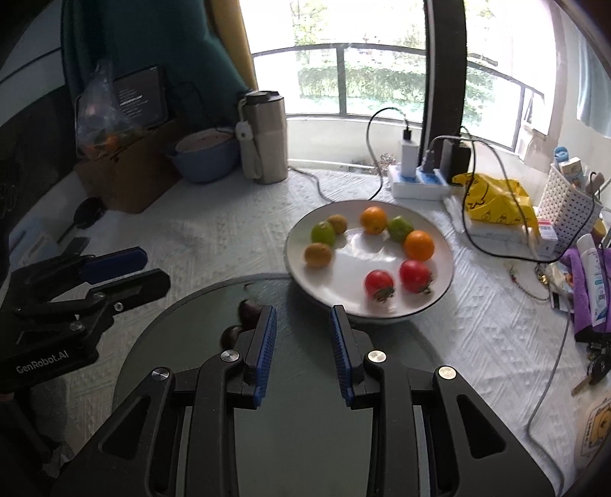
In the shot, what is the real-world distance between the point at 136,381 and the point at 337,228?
0.921ft

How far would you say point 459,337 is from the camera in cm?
17.3

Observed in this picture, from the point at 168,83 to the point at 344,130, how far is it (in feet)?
4.948

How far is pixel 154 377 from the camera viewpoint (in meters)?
0.062

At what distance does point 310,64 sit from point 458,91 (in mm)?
1650

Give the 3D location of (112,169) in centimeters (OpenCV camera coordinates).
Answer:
(-34.4, -14.7, 30.6)

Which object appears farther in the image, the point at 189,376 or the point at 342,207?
the point at 342,207

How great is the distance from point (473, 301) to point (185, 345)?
0.984 feet

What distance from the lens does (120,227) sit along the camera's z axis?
1.177 ft

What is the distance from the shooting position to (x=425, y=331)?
7.30 inches

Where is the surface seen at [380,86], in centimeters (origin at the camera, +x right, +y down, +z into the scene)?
(60.0, -124.8, 141.1)

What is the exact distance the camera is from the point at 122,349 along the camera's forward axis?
0.620 ft

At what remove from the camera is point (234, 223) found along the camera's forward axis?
13.15 inches

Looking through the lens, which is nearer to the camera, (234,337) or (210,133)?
(234,337)

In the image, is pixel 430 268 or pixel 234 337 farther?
pixel 430 268

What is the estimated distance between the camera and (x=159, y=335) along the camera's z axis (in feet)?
0.666

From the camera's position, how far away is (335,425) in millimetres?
138
